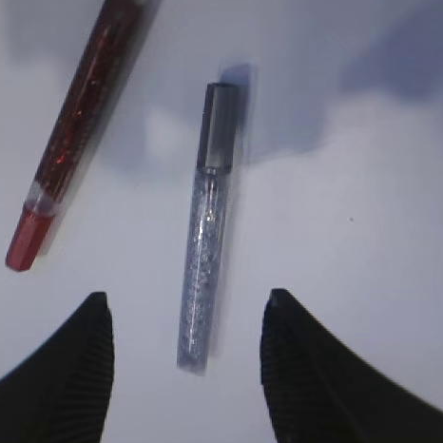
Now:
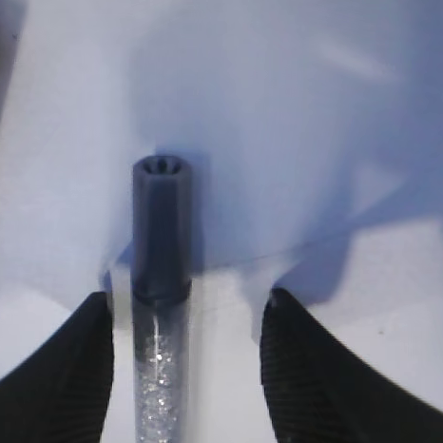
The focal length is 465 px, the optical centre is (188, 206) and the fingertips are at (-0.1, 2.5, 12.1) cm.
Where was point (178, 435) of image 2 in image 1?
[212, 281]
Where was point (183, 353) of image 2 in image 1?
[222, 213]
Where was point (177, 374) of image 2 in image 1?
[216, 228]
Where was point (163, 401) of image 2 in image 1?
[205, 248]
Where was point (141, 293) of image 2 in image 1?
[200, 165]
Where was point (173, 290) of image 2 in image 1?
[221, 166]
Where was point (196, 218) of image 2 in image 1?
[240, 125]
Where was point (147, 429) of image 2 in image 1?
[192, 269]
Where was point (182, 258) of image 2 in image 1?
[229, 145]
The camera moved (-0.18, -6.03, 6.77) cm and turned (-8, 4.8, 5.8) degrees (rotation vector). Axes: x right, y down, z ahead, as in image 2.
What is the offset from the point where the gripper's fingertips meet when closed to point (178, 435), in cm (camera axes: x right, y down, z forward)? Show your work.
In image 1: (212, 281)
Lens distortion: small
Without the rotation = (212, 281) rotated by (8, -4.8, -5.8) degrees = (177, 215)
Shift in y = 215 - 435 = -220 px
Pixels from centre = 215 - 206 = 9 px
Depth = (focal length * move down - pixels from centre * move ahead) / shift = (465 * (-6.03) - 9 * 6.77) / (-220) = (-2803.95 - 60.93) / (-220) = -2864.88 / (-220) = 13.0 cm
Right of the camera = (x - centre x) * depth / focal length = (178 - 188) * 13.0 / 465 = -0.3 cm
Down from the camera = (y - centre y) * depth / focal length = (435 - 206) * 13.0 / 465 = 6.4 cm
From the fingertips = (right, down, depth) - fingertips = (-0.3, 6.4, 13.0) - (-0.1, 2.5, 12.1) = (-0.2, 3.9, 0.9) cm
If I closed now, would that point be between the fingertips? no
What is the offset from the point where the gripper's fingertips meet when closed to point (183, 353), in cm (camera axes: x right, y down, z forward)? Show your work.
In image 1: (222, 213)
Lens distortion: small
Without the rotation = (222, 213) rotated by (8, -4.8, -5.8) degrees = (180, 146)
Shift in y = 146 - 353 = -207 px
Pixels from centre = 146 - 206 = -60 px
Depth = (focal length * move down - pixels from centre * move ahead) / shift = (465 * (-6.03) - (-60) * 6.77) / (-207) = (-2803.95 - (-406.2)) / (-207) = -2397.75 / (-207) = 11.6 cm
Right of the camera = (x - centre x) * depth / focal length = (183 - 188) * 11.6 / 465 = -0.1 cm
Down from the camera = (y - centre y) * depth / focal length = (353 - 206) * 11.6 / 465 = 3.7 cm
From the fingertips = (right, down, depth) - fingertips = (-0.1, 3.7, 11.6) - (-0.1, 2.5, 12.1) = (0.0, 1.2, -0.5) cm
If I closed now, would that point be between the fingertips? yes
